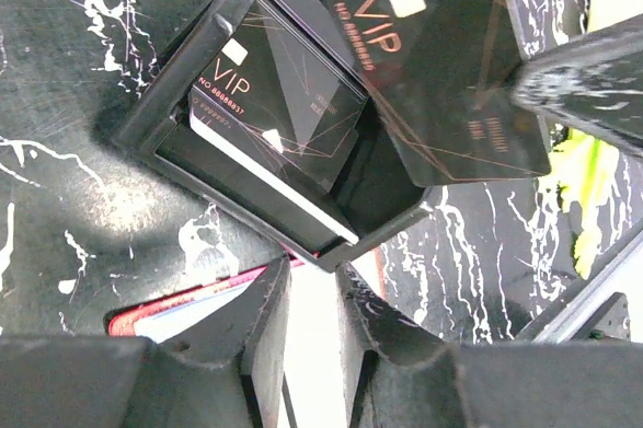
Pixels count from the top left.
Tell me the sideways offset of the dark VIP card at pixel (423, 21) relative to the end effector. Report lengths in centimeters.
Roughly 3.4 cm to the right for the dark VIP card at pixel (423, 21).
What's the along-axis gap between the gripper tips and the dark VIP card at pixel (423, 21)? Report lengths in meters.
The dark VIP card at pixel (423, 21) is 0.046 m ahead.
